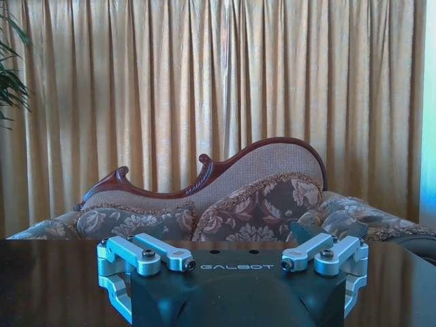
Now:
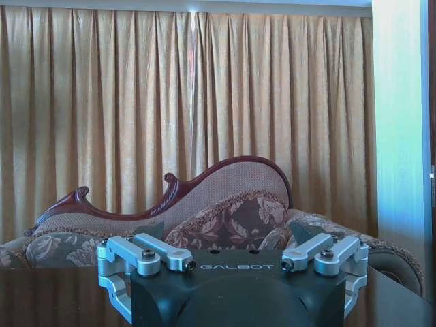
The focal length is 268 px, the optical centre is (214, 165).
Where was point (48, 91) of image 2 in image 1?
[88, 75]
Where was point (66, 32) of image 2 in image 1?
[103, 15]
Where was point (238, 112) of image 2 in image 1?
[272, 92]
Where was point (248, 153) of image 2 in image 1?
[282, 134]
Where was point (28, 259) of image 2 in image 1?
[79, 231]
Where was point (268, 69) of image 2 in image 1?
[305, 46]
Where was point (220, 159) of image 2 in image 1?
[253, 140]
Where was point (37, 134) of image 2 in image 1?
[79, 116]
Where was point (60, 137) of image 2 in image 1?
[101, 119]
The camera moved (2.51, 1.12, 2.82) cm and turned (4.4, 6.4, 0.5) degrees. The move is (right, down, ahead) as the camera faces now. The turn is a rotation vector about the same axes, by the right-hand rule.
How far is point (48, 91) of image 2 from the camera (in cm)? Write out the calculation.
Same point in image 1: (88, 75)
Lens distortion: small
With the camera's turn undone = (88, 75) rotated by (-4.4, -6.4, -0.5) degrees = (52, 94)
Shift in x = 52 − 48 = 4 px, too small to triangulate
Estimated depth ≈ 218.9 cm
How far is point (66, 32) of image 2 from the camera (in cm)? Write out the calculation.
Same point in image 1: (103, 15)
Lens distortion: small
With the camera's turn undone = (103, 15) rotated by (-4.4, -6.4, -0.5) degrees = (70, 35)
Shift in x = 70 − 66 = 4 px, too small to triangulate
Estimated depth ≈ 220.0 cm
